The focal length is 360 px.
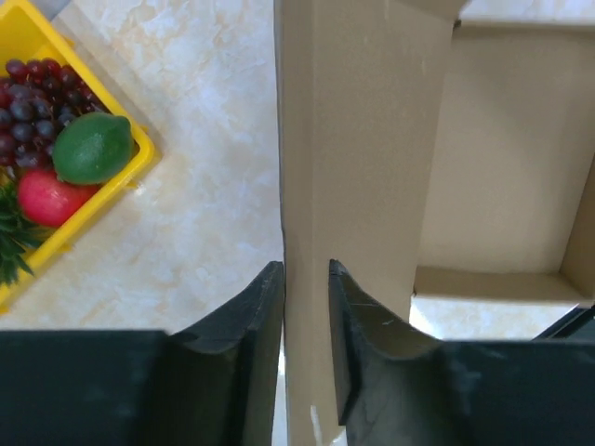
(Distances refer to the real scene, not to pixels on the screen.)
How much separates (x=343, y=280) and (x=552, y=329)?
43.1 centimetres

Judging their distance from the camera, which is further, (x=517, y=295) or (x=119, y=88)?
(x=119, y=88)

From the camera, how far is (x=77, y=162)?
1.174 ft

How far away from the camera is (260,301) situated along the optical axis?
0.099 metres

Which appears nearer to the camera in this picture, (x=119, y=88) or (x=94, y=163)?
(x=94, y=163)

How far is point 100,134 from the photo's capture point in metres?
0.357

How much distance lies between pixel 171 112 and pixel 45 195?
174mm

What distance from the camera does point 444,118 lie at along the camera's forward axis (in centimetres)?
38.6

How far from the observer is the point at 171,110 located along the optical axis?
46.1cm

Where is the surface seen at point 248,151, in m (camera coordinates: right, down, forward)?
(-0.067, -0.089, 0.453)

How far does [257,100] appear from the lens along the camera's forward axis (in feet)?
1.476

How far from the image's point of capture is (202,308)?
46.6 centimetres

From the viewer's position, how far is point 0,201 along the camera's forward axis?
1.370ft

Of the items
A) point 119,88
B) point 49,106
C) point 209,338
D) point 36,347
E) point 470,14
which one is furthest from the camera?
point 119,88

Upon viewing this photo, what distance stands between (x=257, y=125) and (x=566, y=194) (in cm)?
36.5

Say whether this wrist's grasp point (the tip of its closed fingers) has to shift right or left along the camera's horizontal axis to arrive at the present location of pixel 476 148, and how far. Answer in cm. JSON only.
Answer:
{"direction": "right", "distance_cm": 18.7}

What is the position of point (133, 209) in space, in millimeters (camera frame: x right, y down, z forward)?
(-220, -18, 471)

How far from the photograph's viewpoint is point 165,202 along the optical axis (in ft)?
1.529

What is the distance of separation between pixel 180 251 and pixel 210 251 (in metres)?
0.040

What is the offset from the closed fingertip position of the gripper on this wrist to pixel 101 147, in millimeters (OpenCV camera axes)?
(-201, -95, 210)

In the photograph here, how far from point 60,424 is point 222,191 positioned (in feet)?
1.443

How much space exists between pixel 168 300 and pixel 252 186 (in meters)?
0.185

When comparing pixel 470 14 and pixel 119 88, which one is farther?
pixel 119 88

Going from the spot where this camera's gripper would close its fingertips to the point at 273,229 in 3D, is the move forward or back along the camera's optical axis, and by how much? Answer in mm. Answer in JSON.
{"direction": "forward", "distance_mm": 304}

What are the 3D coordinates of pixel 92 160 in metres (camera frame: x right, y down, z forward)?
(-0.210, -0.063, 0.360)

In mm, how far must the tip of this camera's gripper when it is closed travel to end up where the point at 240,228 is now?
319

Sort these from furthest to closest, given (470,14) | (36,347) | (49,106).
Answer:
1. (470,14)
2. (49,106)
3. (36,347)
